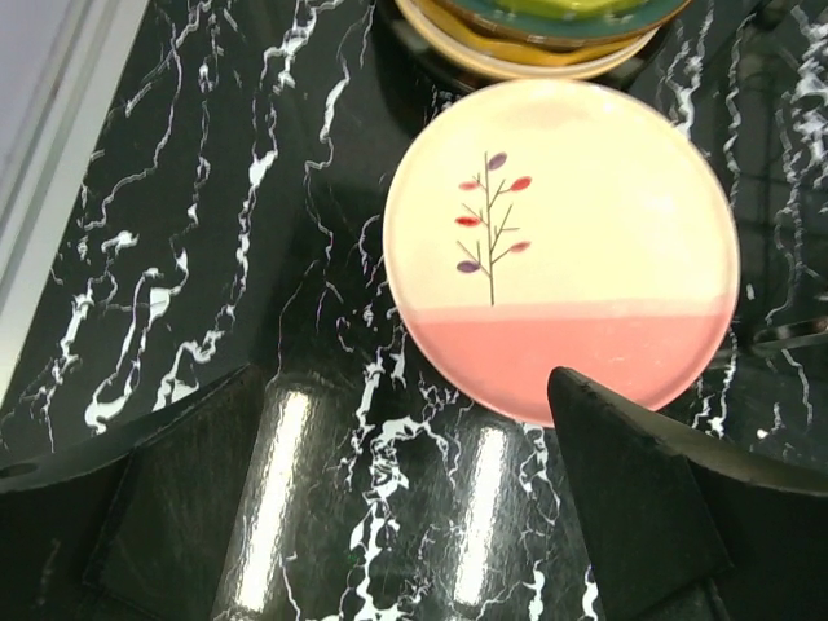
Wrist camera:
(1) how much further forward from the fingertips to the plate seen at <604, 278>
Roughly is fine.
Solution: approximately 5in
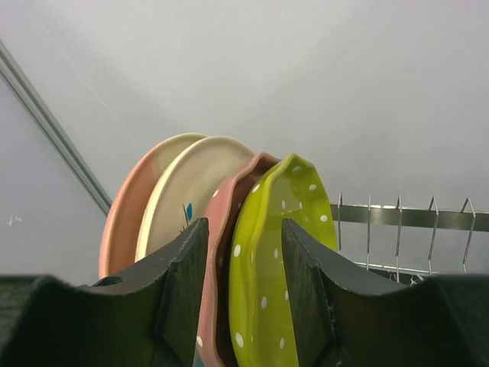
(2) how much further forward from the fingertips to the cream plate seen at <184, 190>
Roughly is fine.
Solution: approximately 2in
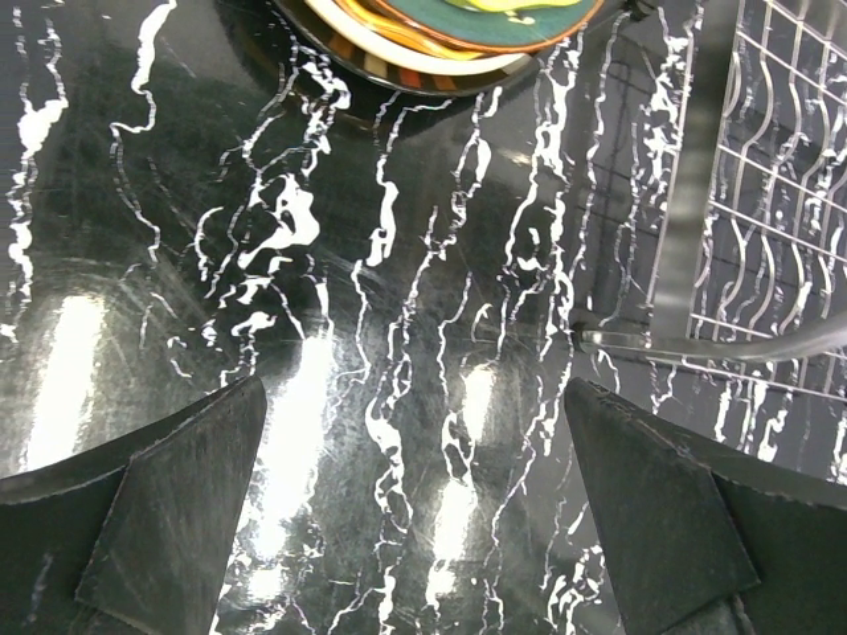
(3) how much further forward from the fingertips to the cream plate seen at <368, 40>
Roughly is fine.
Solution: approximately 7in
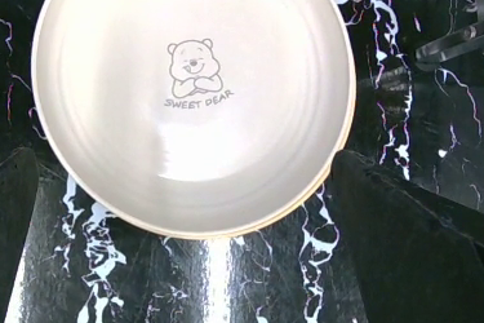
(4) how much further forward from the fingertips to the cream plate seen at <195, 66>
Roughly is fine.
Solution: approximately 6in
